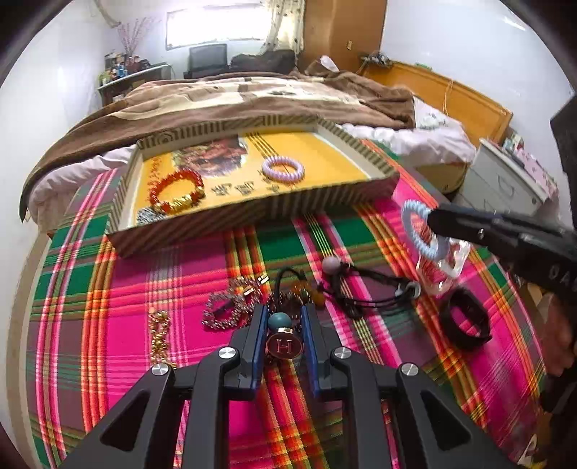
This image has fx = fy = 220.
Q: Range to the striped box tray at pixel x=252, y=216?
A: 196 mm
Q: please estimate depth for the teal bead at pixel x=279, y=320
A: 119 mm
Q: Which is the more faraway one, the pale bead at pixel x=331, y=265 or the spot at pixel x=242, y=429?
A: The pale bead at pixel x=331, y=265
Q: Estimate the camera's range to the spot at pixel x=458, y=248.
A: 163 mm
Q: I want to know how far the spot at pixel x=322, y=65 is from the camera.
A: 1371 mm
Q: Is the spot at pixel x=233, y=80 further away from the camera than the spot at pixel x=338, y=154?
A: Yes
